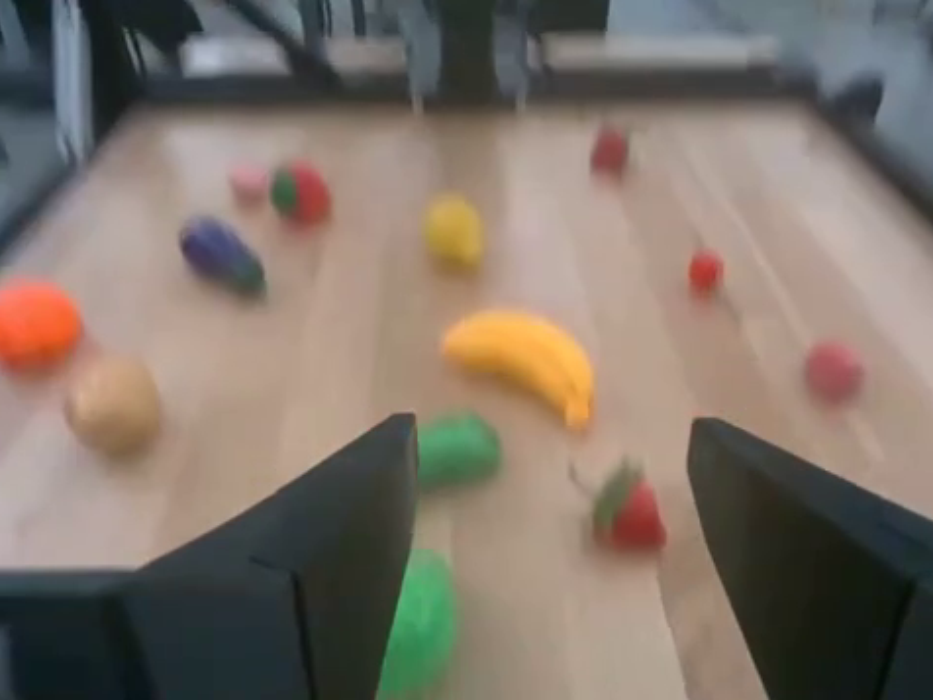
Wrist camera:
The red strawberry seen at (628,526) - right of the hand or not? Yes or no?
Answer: yes
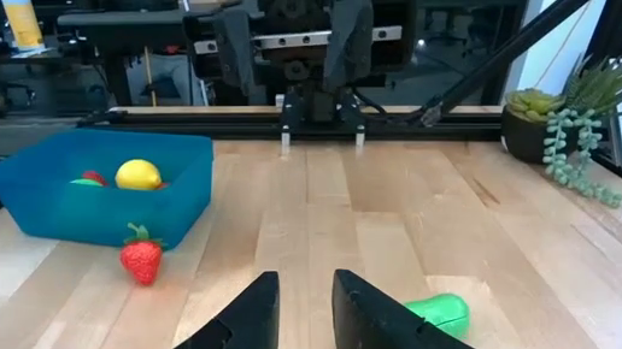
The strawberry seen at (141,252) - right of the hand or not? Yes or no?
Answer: no
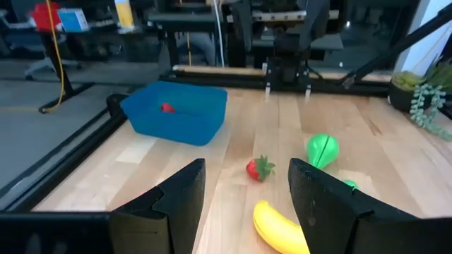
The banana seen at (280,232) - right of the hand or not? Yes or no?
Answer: yes
